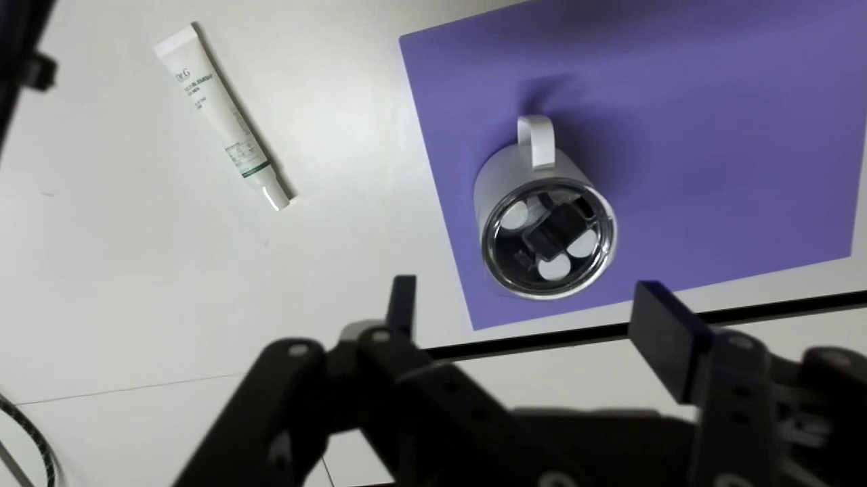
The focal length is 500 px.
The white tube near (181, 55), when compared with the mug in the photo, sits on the left.
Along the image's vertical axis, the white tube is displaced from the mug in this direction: up.
